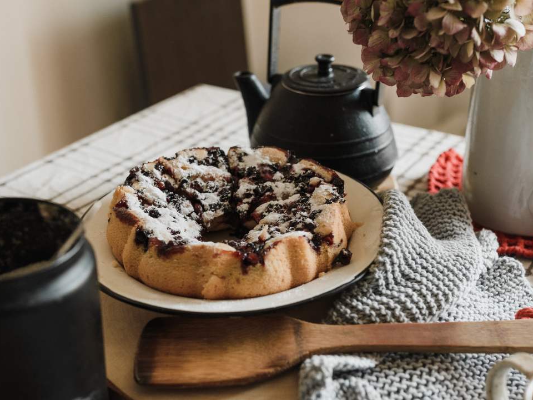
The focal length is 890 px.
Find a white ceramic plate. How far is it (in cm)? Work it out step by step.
Location: (286, 298)
Edges: (100, 283), (375, 247)
Size in the image = √((375 − 100)² + (283 − 247)²) = 277 px
True size ≈ 21.3 cm
Depth = focal length × true size / size in the image = 890 × 21.3 / 277 = 68.4 cm
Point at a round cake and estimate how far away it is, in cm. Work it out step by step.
Location: (236, 200)
Edges: (108, 225), (349, 219)
Size in the image = √((349 − 108)² + (225 − 219)²) = 241 px
True size ≈ 19.6 cm
Depth = focal length × true size / size in the image = 890 × 19.6 / 241 = 72.4 cm
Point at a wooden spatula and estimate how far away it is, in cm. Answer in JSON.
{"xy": [304, 340], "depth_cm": 64.8}
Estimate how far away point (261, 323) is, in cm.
66.1
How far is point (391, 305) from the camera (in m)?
0.67
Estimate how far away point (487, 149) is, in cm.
80.1
